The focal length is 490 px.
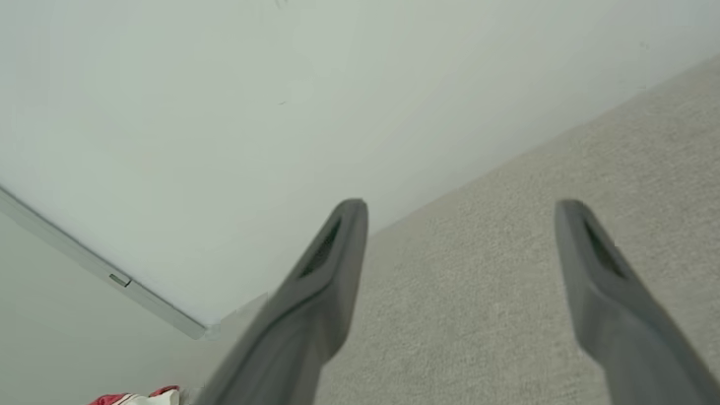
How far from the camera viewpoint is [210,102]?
707 millimetres

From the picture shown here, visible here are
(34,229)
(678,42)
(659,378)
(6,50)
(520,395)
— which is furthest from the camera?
(34,229)

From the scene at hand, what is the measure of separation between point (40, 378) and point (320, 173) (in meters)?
0.57

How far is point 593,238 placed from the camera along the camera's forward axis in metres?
0.09

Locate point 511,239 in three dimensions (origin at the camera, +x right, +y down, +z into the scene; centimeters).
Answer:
(10.8, 2.7, 33.4)

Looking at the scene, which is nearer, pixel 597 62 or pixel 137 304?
pixel 597 62

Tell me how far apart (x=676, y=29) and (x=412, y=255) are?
1.219ft

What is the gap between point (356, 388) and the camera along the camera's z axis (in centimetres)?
34.4

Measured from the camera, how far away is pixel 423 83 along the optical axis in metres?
0.59

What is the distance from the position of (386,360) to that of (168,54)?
1.728 feet

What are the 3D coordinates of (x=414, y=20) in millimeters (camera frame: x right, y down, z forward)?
(61, -210, 544)

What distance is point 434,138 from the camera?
24.72 inches

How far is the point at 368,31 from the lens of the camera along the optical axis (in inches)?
22.42

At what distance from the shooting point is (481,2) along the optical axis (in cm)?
50.7

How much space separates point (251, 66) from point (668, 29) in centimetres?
50.3

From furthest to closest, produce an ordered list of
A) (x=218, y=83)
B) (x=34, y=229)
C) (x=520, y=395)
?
(x=34, y=229) > (x=218, y=83) > (x=520, y=395)

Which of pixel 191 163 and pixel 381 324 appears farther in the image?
pixel 191 163

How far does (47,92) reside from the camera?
2.577 ft

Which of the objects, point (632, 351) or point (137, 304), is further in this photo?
point (137, 304)

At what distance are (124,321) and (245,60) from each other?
1.946 ft

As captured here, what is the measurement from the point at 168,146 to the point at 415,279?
0.53 meters

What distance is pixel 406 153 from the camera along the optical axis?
656 mm

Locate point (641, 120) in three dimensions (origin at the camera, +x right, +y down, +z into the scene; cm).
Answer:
(21.1, -6.2, 32.9)
